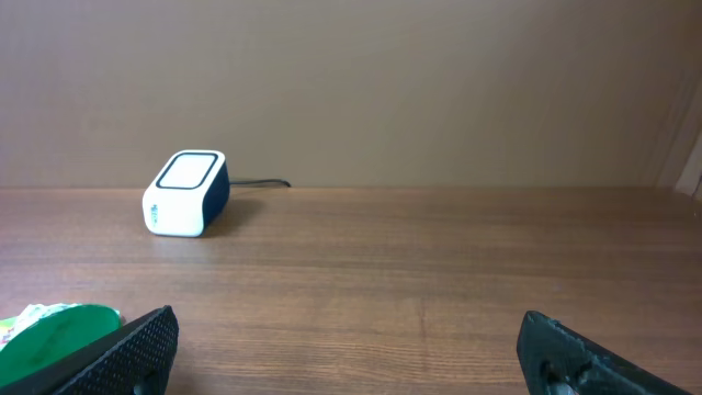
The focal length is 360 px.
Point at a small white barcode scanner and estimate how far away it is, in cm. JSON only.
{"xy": [187, 195], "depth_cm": 47.9}
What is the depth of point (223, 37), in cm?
54.3
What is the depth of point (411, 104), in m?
0.576
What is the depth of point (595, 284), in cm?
38.9
